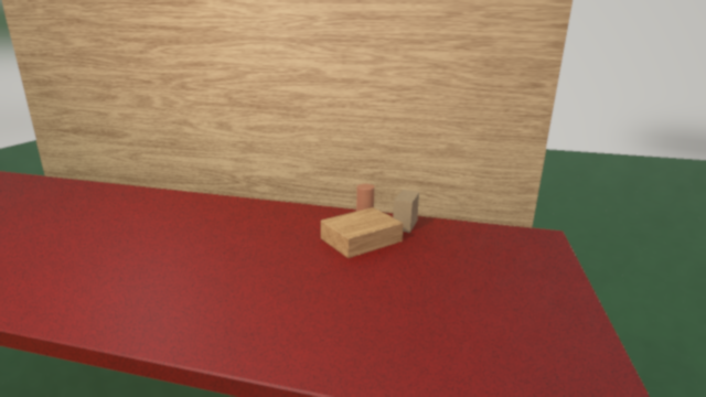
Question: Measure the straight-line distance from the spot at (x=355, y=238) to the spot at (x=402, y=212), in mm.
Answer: approximately 145 millimetres

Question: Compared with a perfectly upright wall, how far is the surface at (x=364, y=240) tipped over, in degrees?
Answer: approximately 1 deg

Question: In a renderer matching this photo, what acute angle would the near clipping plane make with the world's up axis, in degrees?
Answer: approximately 21 deg

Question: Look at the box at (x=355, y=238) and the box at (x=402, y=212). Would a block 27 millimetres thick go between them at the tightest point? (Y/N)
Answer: N

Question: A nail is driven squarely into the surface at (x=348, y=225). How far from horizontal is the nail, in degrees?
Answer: approximately 90 deg

